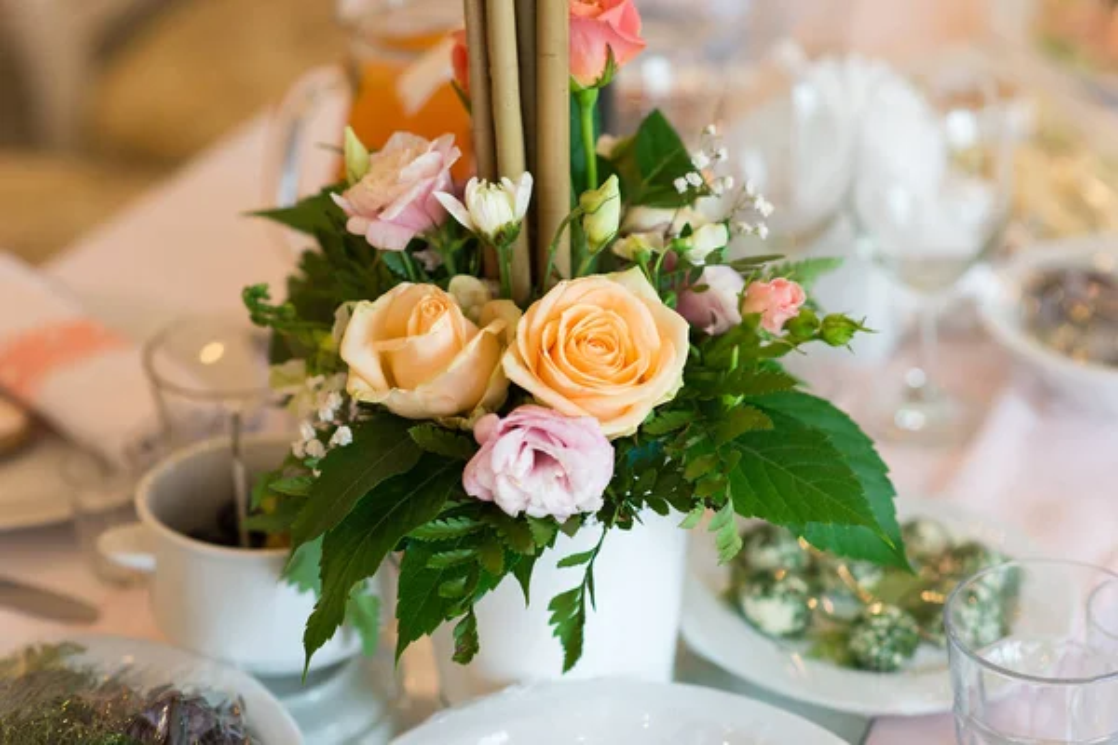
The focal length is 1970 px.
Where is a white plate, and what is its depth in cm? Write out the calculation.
Pixel: (820, 675)
Edge pixels: (697, 652), (1033, 555)
Size in pixels = sqrt((1033 - 697)^2 + (652 - 555)^2) = 350 px
Real size: about 15.5 cm
Distance from the camera = focal length * real size / size in pixels = 1970 * 15.5 / 350 = 87.2 cm
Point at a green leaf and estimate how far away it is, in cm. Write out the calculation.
Pixel: (375, 537)
Edge pixels: (304, 647), (440, 459)
Size in pixels = sqrt((440 - 304)^2 + (647 - 459)^2) = 232 px
Real size: about 9.0 cm
Distance from the camera = focal length * real size / size in pixels = 1970 * 9.0 / 232 = 76.4 cm
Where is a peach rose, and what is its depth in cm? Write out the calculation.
Pixel: (600, 351)
Edge pixels: (505, 352), (686, 351)
Size in pixels = sqrt((686 - 505)^2 + (352 - 351)^2) = 181 px
Real size: about 6.8 cm
Distance from the camera = focal length * real size / size in pixels = 1970 * 6.8 / 181 = 74.0 cm
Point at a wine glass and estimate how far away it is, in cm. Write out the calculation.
Pixel: (930, 220)
Edge pixels: (915, 440), (941, 71)
Size in pixels = sqrt((941 - 915)^2 + (440 - 71)^2) = 370 px
Real size: about 20.4 cm
Distance from the camera = focal length * real size / size in pixels = 1970 * 20.4 / 370 = 108.6 cm
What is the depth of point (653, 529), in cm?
80.9
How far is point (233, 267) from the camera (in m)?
1.32
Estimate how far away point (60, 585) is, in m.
0.98
